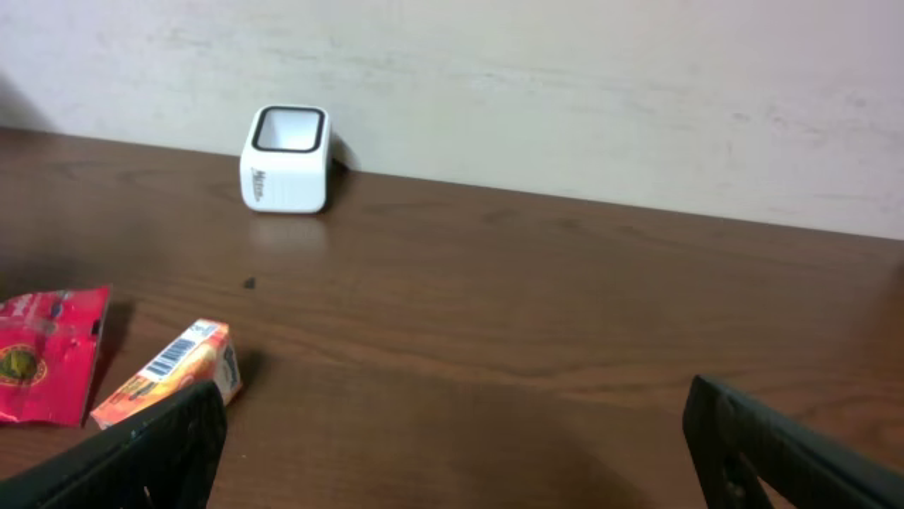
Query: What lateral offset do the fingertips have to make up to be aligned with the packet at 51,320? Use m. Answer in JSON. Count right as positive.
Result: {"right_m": -0.257}
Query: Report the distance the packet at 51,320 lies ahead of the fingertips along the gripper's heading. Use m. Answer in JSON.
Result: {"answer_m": 0.174}
